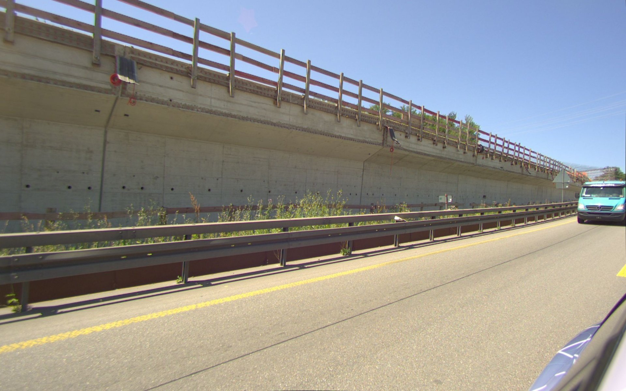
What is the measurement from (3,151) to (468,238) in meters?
12.6

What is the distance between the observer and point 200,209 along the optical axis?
8219 mm

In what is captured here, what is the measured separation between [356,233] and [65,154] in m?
7.06

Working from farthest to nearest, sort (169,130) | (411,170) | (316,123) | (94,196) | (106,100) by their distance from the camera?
(411,170)
(316,123)
(169,130)
(94,196)
(106,100)

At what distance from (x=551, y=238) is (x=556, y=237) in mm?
634

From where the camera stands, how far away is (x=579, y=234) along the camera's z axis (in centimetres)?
1203

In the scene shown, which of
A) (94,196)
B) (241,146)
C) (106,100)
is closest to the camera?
(106,100)

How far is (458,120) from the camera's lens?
18.1 m

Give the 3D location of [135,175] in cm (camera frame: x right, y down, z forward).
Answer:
(-459, -42, 857)

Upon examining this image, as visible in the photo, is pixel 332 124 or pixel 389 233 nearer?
pixel 389 233

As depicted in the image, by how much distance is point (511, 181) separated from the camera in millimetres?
28324

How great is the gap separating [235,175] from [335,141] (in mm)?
4049

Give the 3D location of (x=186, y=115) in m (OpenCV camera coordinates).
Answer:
(-3.24, -1.94, 8.55)

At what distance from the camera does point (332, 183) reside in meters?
13.4

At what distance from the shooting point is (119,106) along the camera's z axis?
7627 mm

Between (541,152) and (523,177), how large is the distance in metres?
3.73

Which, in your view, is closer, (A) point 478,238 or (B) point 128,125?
(B) point 128,125

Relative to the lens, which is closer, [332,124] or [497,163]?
[332,124]

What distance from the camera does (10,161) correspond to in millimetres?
6979

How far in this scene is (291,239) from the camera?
20.9 ft

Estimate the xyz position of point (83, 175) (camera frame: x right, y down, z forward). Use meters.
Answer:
(-5.45, -0.37, 7.84)

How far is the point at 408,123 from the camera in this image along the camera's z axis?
48.5 feet

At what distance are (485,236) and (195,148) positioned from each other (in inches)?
399
